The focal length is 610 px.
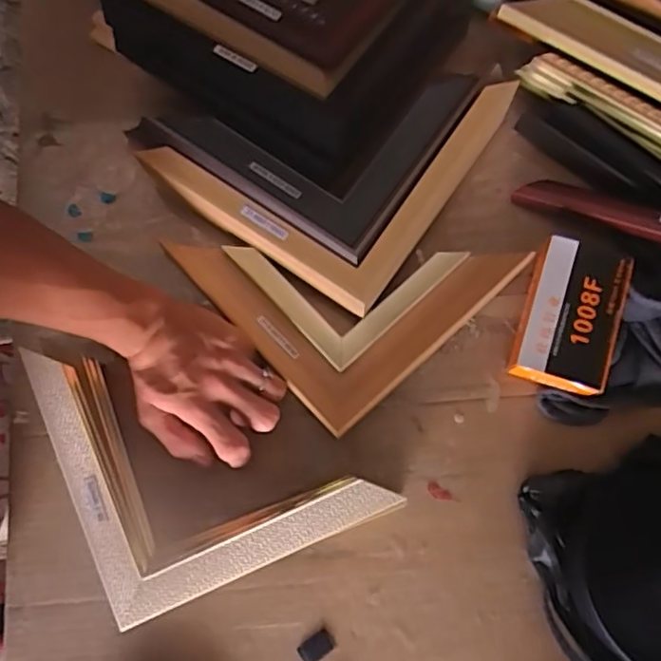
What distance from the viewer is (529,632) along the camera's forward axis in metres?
0.425

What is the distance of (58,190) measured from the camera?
0.496m

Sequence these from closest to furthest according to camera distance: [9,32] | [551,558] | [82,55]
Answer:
[551,558] → [82,55] → [9,32]

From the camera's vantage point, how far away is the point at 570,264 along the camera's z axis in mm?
439

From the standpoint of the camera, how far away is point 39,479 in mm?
444

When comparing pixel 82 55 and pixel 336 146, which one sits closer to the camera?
pixel 336 146

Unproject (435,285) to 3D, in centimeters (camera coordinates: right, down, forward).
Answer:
(7.9, -3.4, 45.4)

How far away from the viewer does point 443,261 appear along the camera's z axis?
458 mm

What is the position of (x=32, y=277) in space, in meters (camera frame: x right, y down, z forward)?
(-0.159, -0.028, 0.324)

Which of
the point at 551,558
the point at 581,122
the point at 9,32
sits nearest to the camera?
the point at 551,558

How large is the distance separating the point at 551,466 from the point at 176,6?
0.443 m

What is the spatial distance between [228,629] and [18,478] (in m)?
0.189

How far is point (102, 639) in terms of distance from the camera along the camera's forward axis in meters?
0.426

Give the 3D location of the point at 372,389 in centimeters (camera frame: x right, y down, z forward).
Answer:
(3.0, 4.2, 43.3)

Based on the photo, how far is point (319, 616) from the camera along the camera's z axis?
0.428 m

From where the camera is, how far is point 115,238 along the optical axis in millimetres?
479

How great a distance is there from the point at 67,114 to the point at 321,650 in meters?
0.465

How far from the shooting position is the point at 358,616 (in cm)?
42.7

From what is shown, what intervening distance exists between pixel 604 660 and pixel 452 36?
18.22 inches

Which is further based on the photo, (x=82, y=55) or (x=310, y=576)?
(x=82, y=55)

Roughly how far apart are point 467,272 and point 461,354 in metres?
0.063

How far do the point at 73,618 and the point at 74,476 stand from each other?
0.109m

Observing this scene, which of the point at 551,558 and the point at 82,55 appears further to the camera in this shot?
the point at 82,55
